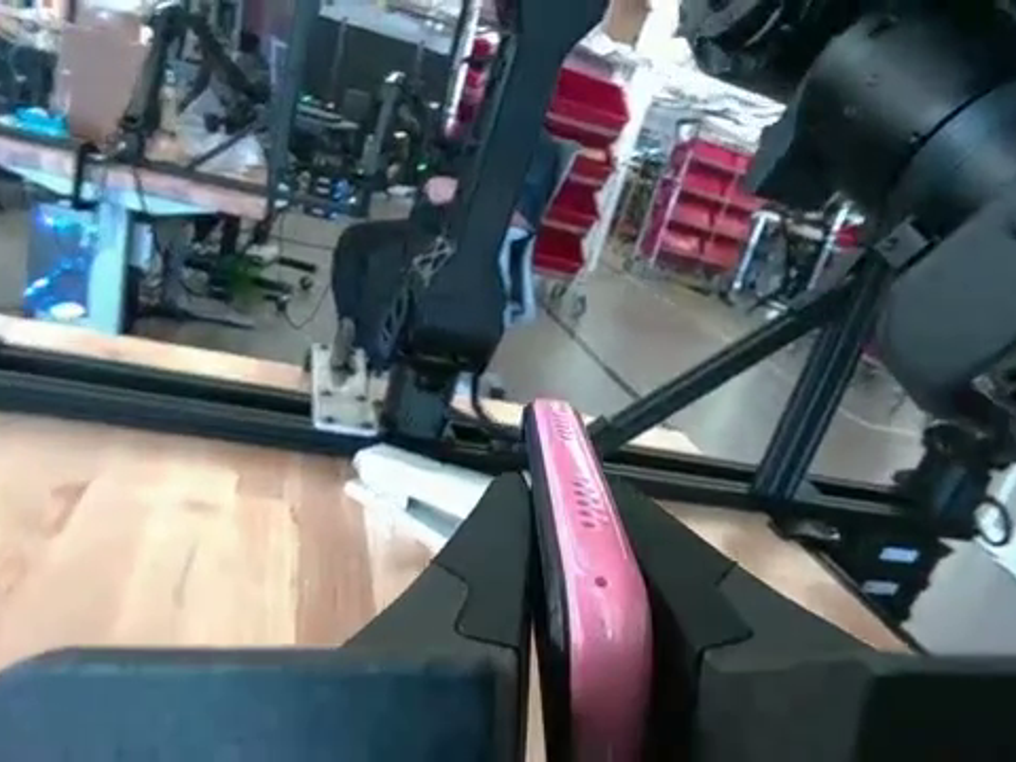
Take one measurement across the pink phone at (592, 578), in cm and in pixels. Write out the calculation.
Actual size ≈ 1.0 cm
Edge pixels: (544, 584), (639, 574)
Size in the image = √((639 - 544)² + (584 - 574)²) = 96 px
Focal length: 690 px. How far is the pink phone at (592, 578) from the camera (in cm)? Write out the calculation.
Depth = focal length · actual size / size in the image = 690 · 1.0 / 96 = 7.2 cm
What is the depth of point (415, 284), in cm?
51.5
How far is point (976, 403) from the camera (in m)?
0.102
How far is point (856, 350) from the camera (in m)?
0.621
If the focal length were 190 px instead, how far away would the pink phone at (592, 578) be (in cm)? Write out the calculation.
Depth = focal length · actual size / size in the image = 190 · 1.0 / 96 = 2.0 cm
